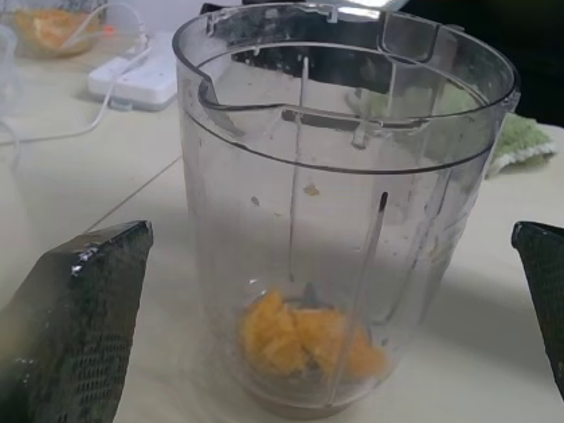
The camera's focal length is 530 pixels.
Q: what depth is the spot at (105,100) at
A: Around 513 mm
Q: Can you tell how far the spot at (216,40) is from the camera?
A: Around 216 mm
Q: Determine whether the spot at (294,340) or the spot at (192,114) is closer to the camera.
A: The spot at (192,114)
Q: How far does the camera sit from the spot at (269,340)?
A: Around 221 mm
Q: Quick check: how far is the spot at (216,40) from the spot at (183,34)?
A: Around 23 mm
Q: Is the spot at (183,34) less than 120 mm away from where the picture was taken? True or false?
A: False
